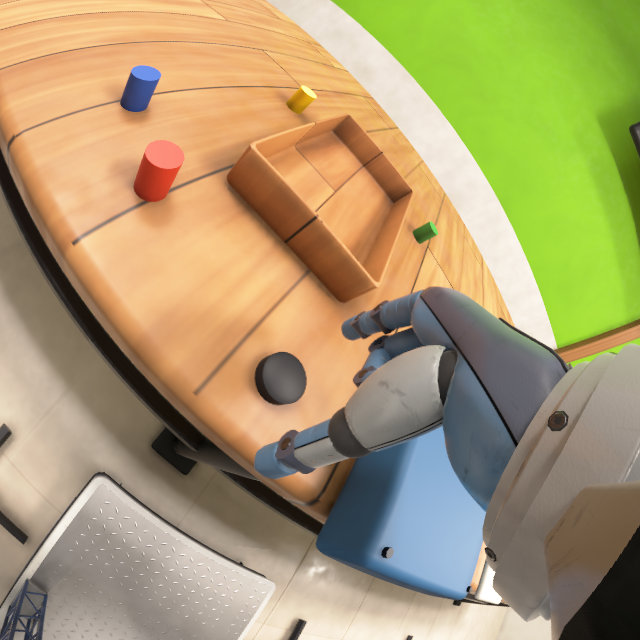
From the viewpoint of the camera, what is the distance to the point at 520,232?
1485 millimetres

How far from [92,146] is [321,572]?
1385 millimetres

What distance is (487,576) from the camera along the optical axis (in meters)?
0.200

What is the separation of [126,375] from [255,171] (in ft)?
1.673

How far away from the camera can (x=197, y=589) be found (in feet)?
1.564

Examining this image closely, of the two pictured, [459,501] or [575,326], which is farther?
[575,326]

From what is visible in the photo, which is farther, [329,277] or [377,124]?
[377,124]

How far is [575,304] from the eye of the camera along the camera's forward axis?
1.519 m

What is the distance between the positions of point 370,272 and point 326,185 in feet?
0.416

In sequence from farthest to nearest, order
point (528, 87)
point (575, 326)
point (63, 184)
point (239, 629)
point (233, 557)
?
point (575, 326)
point (528, 87)
point (233, 557)
point (239, 629)
point (63, 184)

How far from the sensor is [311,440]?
0.099m

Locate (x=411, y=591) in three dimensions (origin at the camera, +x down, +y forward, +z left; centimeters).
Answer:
(159.1, 114.4, -53.6)

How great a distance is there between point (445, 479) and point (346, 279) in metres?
0.195

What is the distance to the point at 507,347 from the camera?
2.44 inches

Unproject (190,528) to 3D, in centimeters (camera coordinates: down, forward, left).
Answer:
(63.6, 68.0, 39.5)

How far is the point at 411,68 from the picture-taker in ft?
3.878

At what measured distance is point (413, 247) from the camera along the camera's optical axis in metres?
0.441

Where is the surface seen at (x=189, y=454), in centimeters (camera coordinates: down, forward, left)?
(32.2, 60.8, 31.3)

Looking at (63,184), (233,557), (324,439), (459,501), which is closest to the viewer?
(324,439)

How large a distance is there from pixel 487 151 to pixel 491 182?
19.0 cm

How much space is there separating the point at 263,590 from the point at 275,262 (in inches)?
35.37

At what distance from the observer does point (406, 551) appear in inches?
6.12

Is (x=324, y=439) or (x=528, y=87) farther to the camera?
(x=528, y=87)
